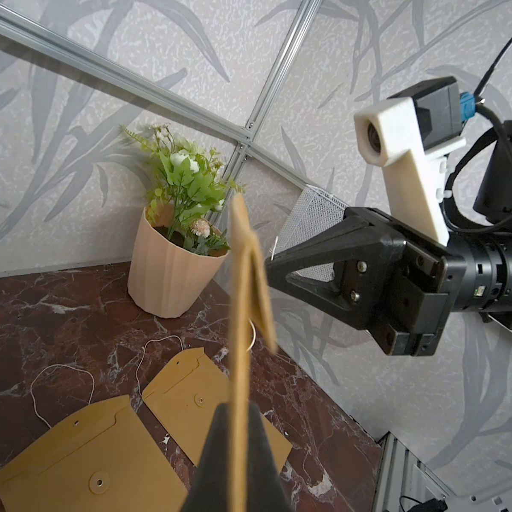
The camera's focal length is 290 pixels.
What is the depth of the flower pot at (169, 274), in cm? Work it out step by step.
Actual size ≈ 16.2 cm
Edge pixels: (132, 253), (202, 290)
Apparent size = √((202 - 132)² + (290 - 253)²) = 79 px
Depth = focal length × actual size / apparent size = 290 × 16.2 / 79 = 59.5 cm
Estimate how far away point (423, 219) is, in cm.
18.2
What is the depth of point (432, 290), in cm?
16.6
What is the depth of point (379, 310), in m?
0.194
